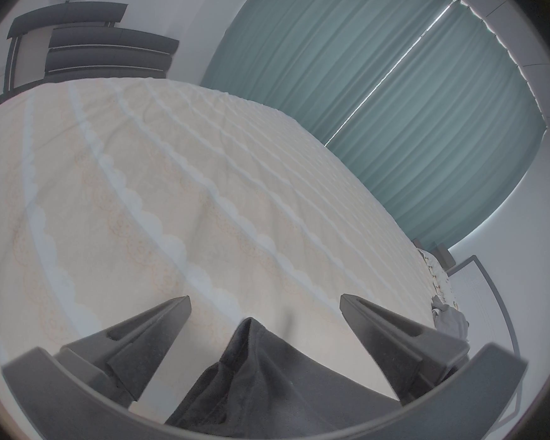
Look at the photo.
The real-world distance between the surface at (284, 79) and the surface at (259, 83) is approximately 26.2cm.
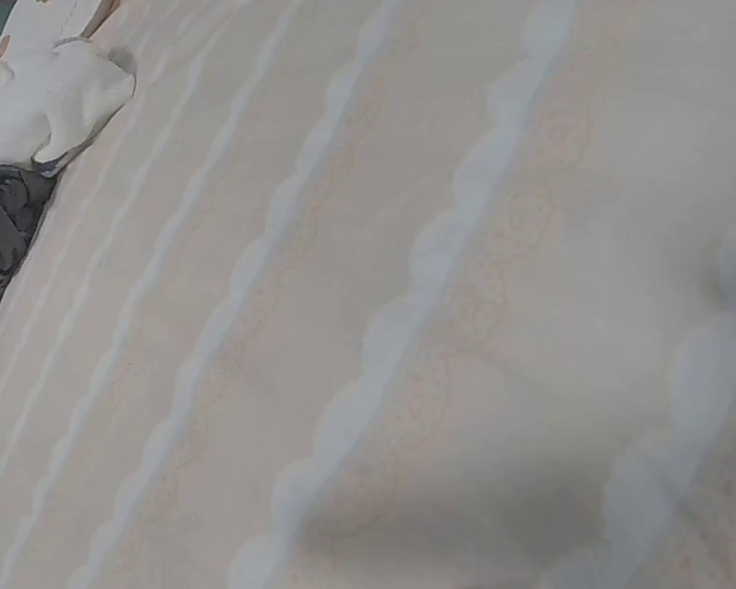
The real-world distance between the surface at (76, 72) and the surface at (573, 488) is approximately 44.2cm.
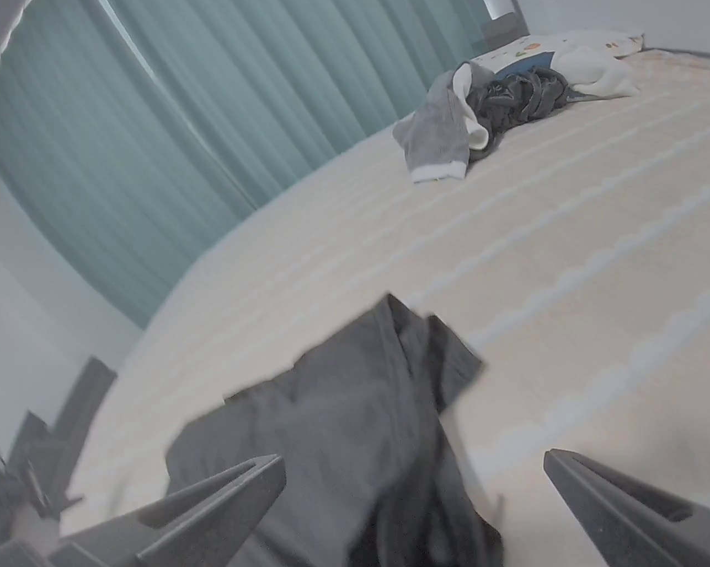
The real-world distance between the surface at (385, 412) and the surface at (600, 174) is approximately 30.4cm.
